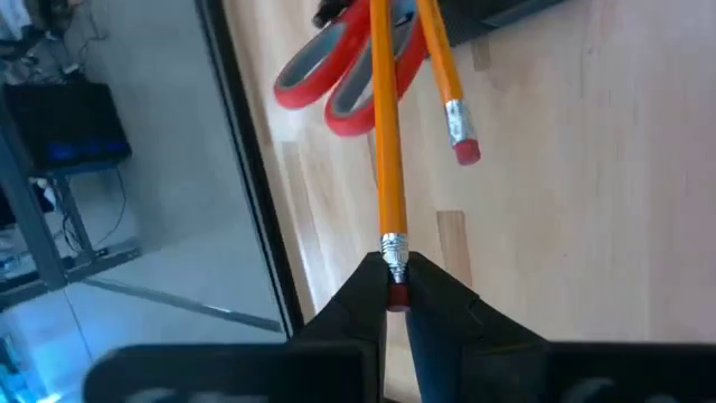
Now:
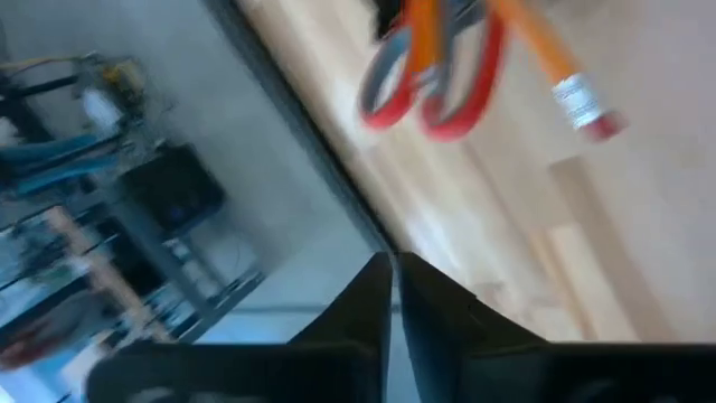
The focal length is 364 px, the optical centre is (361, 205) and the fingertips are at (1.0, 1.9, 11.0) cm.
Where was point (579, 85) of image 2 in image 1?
[459, 109]
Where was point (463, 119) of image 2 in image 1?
[365, 117]
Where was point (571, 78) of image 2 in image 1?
[456, 101]
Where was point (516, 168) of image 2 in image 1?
[410, 206]
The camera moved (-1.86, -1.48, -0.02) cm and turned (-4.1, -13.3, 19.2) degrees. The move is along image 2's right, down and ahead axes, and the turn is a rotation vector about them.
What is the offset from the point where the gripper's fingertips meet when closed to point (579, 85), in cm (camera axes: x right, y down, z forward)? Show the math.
Match in image 1: (459, 109)
Lens distortion: small
With the camera's turn undone = (459, 109) rotated by (4.1, 13.3, -19.2) degrees = (512, 26)
Parallax in x = 512 - 579 = -67 px
Pixels from centre = 512 - 361 = 151 px
Depth = (focal length · move right - pixels from centre · move ahead) / parallax = (364 · (-1.86) - 151 · (-0.02)) / (-67) = (-677.04 - (-3.02)) / (-67) = -674.02 / (-67) = 10.1 cm
Right of the camera = (x - centre x) · depth / focal length = (579 - 361) · 10.1 / 364 = 6.0 cm
Down from the camera = (y - centre y) · depth / focal length = (85 - 205) · 10.1 / 364 = -3.3 cm
Offset = (right, down, depth) - fingertips = (6.0, -3.3, 10.1) - (1.0, 1.9, 11.0) = (5.0, -5.2, -0.9) cm
Between the fingers? no
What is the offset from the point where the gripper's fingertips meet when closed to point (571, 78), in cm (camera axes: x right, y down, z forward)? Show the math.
Match in image 1: (456, 101)
Lens distortion: small
With the camera's turn undone = (456, 101) rotated by (4.1, 13.3, -19.2) degrees = (506, 19)
Parallax in x = 506 - 571 = -65 px
Pixels from centre = 506 - 361 = 145 px
Depth = (focal length · move right - pixels from centre · move ahead) / parallax = (364 · (-1.86) - 145 · (-0.02)) / (-65) = (-677.04 - (-2.9)) / (-65) = -674.14 / (-65) = 10.4 cm
Right of the camera = (x - centre x) · depth / focal length = (571 - 361) · 10.4 / 364 = 6.0 cm
Down from the camera = (y - centre y) · depth / focal length = (78 - 205) · 10.4 / 364 = -3.6 cm
Offset = (right, down, depth) - fingertips = (6.0, -3.6, 10.4) - (1.0, 1.9, 11.0) = (5.0, -5.5, -0.6) cm
Between the fingers? no
